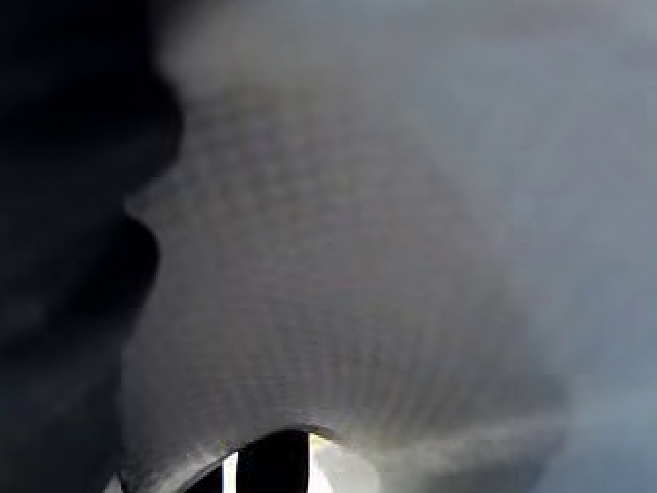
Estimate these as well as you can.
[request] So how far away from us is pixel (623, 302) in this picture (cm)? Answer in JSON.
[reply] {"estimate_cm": 7.7}
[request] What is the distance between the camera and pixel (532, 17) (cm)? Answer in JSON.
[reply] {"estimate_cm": 4.9}
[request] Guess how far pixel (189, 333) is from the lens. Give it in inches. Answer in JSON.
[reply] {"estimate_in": 3.0}
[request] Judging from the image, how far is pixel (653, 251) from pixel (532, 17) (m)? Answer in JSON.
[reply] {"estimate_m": 0.034}
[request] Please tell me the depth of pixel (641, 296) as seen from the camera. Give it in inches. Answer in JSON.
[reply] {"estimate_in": 3.0}
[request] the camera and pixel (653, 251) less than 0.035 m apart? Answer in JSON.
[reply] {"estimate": false}
